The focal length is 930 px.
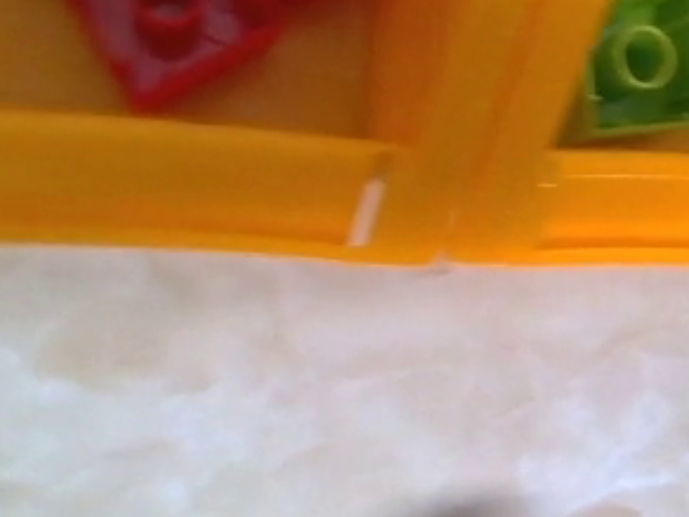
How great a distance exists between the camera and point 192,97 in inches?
7.52

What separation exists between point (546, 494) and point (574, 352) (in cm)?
3.3

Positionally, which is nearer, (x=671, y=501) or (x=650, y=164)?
(x=650, y=164)

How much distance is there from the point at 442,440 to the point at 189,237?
0.079 m

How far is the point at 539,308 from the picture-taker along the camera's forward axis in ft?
0.684

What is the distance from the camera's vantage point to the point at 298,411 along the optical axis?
199 millimetres

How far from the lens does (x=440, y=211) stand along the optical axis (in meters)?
0.160

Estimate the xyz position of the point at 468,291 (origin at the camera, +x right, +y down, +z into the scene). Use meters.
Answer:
(0.028, 0.007, 0.206)

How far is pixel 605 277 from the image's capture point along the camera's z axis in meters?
0.211

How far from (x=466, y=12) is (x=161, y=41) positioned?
68mm

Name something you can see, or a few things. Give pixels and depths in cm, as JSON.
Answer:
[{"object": "orange plastic bins", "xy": [55, 180], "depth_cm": 14.7}]

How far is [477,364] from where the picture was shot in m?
0.206

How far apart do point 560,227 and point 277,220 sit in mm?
51

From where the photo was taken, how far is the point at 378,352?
202 mm

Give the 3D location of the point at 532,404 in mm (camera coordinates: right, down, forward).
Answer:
(43, 33, 209)

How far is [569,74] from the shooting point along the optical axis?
0.138 meters

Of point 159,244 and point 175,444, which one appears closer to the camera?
point 159,244

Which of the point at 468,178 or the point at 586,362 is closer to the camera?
the point at 468,178
